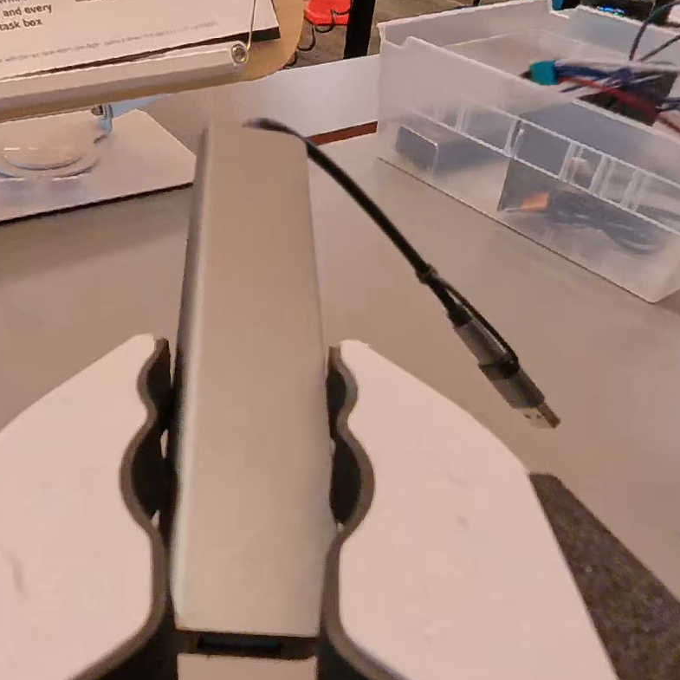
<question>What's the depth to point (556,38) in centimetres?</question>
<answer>69.3 centimetres</answer>
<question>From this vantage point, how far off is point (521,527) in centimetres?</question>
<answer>8.6 centimetres</answer>
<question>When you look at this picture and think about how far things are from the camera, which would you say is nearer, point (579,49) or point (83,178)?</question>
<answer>Point (83,178)</answer>
